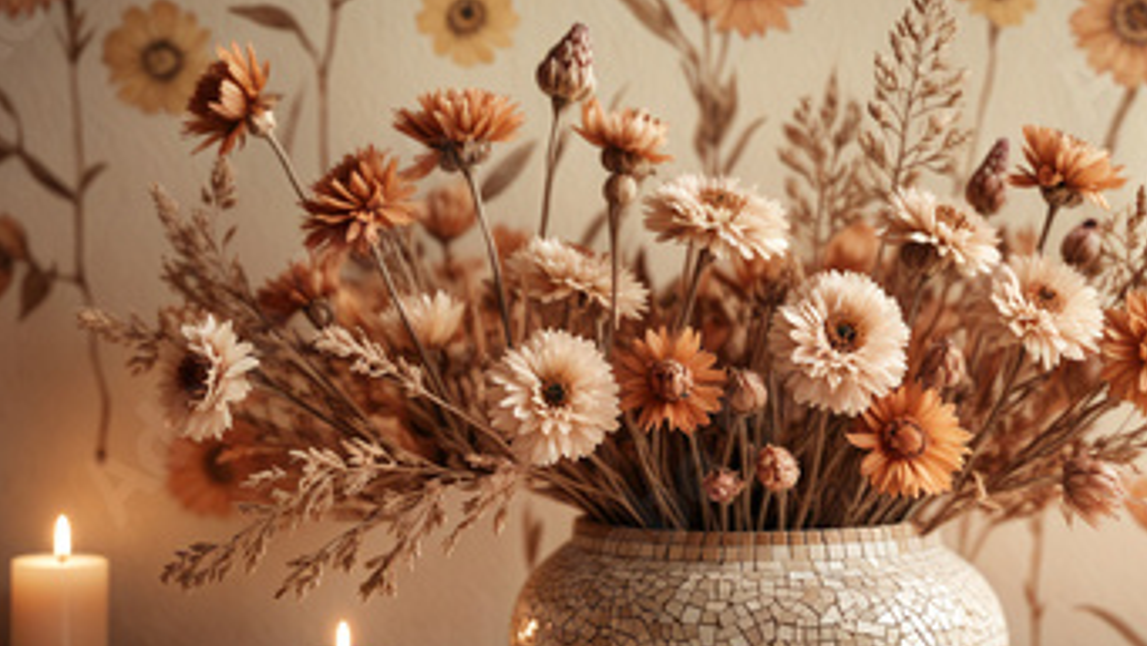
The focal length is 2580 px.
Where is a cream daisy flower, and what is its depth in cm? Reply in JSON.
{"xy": [718, 217], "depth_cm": 109.5}
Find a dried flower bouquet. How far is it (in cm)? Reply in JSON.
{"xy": [748, 321], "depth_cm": 122.7}
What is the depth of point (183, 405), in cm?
110.4
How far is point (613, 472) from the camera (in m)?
1.145
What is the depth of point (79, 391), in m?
1.313
